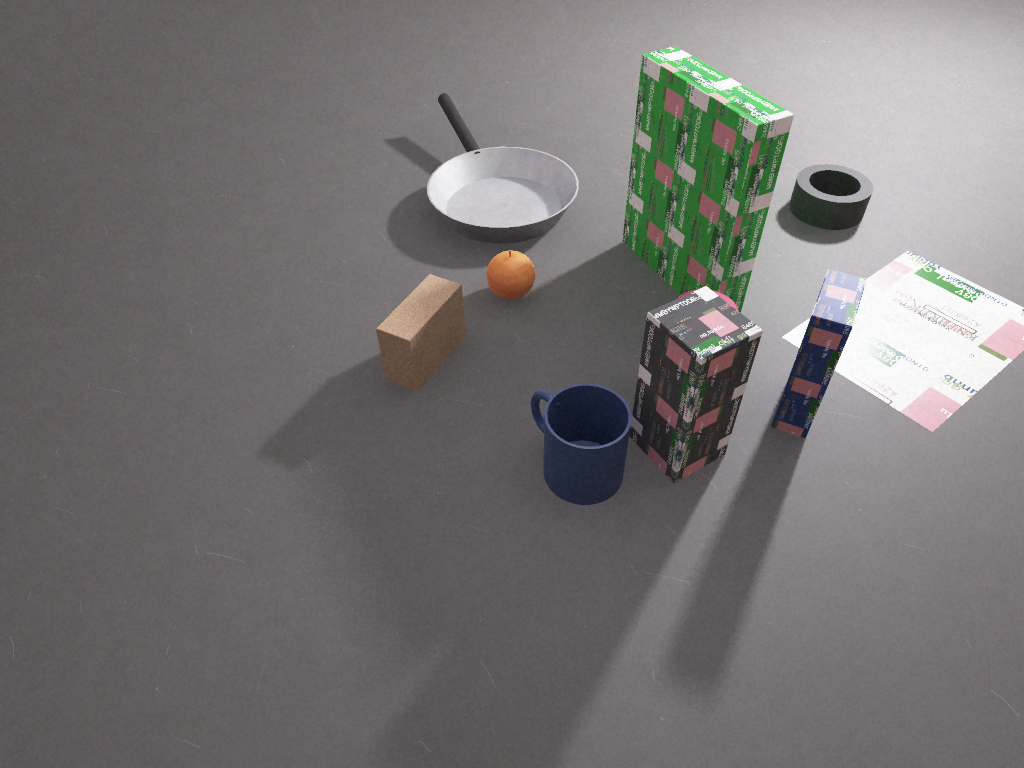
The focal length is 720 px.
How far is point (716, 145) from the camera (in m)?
0.84
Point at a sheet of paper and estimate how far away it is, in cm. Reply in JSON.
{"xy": [926, 339], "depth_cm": 94.1}
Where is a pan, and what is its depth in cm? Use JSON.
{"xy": [500, 188], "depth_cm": 121.1}
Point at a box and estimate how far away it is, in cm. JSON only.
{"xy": [691, 381], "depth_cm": 68.4}
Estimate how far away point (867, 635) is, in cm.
66.9
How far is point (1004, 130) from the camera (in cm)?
131.8
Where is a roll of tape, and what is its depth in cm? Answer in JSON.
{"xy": [830, 206], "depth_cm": 108.9}
